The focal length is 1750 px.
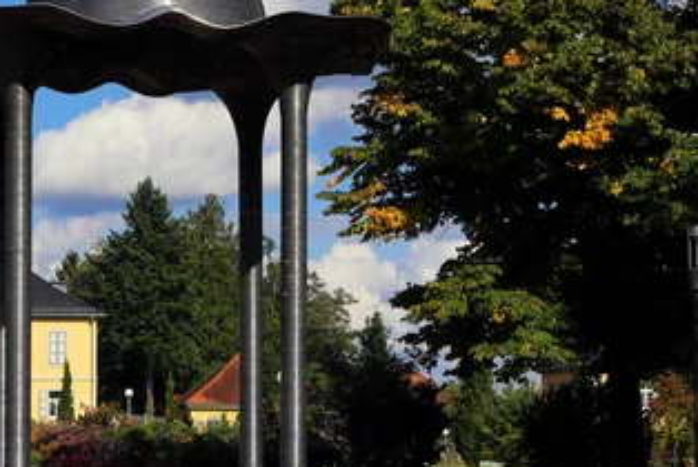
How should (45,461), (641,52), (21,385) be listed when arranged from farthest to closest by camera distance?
(45,461) > (641,52) > (21,385)

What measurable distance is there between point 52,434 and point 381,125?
1309 cm

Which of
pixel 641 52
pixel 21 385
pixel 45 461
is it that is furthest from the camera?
pixel 45 461

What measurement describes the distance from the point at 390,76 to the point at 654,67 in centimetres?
371

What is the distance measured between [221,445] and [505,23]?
13.2m

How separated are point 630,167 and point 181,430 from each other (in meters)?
16.2

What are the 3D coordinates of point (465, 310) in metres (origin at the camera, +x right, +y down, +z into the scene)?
(1.56, 1.03, 23.65)

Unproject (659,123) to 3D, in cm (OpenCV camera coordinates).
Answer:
(391, -139, 2241)

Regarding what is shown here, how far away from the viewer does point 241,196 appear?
1546 centimetres

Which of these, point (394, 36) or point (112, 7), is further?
point (394, 36)

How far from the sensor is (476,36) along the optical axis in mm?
23182

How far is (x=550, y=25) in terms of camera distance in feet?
74.1

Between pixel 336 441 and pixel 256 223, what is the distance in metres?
10.1

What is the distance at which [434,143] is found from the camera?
2360 cm

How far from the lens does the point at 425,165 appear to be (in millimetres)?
24069

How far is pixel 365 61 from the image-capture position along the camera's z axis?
14.6 m

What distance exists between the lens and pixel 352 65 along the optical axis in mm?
14599

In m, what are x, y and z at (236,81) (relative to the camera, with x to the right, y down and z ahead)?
(-1.00, -1.36, 15.64)

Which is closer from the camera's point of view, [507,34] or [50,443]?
[507,34]

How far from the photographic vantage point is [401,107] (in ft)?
77.8

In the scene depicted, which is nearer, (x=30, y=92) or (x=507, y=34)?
(x=30, y=92)

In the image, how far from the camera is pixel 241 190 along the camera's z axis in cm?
1553

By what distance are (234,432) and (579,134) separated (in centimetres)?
1907
